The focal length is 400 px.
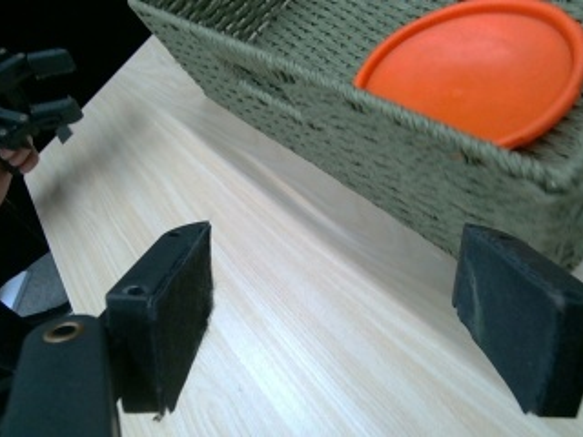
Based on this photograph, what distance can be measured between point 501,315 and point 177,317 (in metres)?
0.067

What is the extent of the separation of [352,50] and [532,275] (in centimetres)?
32.9

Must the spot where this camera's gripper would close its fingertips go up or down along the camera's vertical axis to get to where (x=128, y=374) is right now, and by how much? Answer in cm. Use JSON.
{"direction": "down", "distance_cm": 1.9}

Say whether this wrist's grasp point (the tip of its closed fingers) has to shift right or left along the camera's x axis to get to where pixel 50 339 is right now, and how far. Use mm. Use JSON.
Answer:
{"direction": "left", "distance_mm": 49}

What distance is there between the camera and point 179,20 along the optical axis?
0.935 feet

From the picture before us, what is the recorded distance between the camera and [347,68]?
0.352 m

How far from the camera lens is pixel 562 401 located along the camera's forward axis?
70 millimetres

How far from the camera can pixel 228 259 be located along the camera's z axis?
320 mm

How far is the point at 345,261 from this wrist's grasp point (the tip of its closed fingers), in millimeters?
161

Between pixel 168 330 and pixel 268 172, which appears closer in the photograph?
pixel 168 330

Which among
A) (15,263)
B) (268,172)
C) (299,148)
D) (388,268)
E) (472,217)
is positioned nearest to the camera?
(472,217)

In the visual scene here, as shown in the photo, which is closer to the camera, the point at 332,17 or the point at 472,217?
the point at 472,217

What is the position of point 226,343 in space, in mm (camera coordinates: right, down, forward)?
(-47, 90, 285)

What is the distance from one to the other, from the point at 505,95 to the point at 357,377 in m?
0.202

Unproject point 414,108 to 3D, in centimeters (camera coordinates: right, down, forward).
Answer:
(8.8, -7.9, 28.1)

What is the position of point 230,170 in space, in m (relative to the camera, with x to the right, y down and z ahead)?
(-0.057, -0.045, 0.368)

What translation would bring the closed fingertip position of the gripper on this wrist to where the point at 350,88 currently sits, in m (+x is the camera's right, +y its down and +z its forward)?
(0.016, -0.064, 0.056)

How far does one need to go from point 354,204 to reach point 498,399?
0.484 ft

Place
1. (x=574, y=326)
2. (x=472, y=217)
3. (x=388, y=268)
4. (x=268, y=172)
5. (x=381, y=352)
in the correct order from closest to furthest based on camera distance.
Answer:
(x=574, y=326)
(x=472, y=217)
(x=381, y=352)
(x=388, y=268)
(x=268, y=172)

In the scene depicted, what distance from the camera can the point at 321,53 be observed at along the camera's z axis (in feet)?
1.236

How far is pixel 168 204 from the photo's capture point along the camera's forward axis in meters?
0.389

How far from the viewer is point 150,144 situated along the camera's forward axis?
1.497 ft

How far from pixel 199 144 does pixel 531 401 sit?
1.251ft

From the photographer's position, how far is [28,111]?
0.437m

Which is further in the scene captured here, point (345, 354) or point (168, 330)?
point (345, 354)

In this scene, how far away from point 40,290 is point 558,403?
1.904 m

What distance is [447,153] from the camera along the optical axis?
0.145 meters
